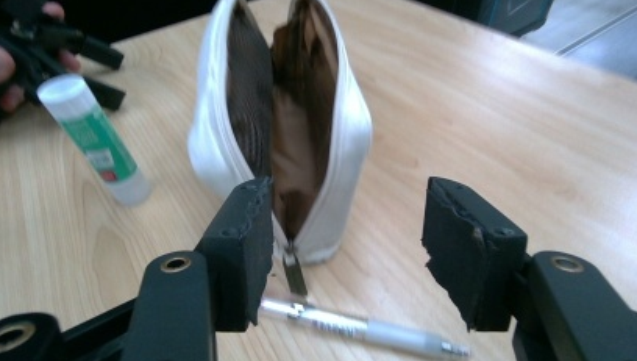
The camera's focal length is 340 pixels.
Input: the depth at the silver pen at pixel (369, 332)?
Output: approx. 0.185 meters
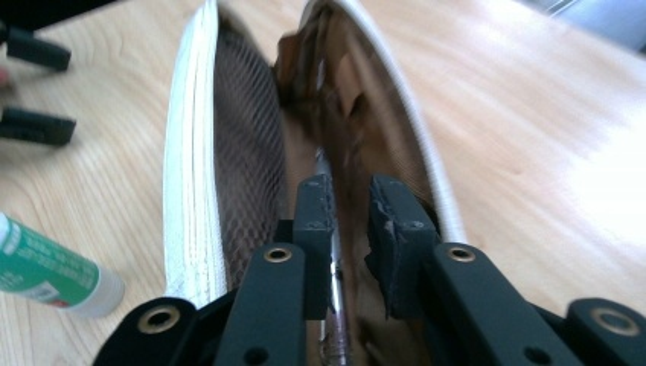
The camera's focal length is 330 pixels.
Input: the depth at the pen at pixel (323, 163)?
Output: approx. 0.230 meters
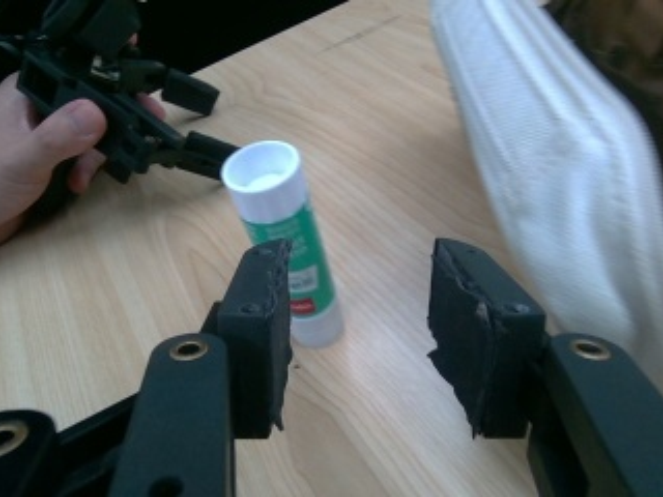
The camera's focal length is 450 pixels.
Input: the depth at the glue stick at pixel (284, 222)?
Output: approx. 0.146 meters
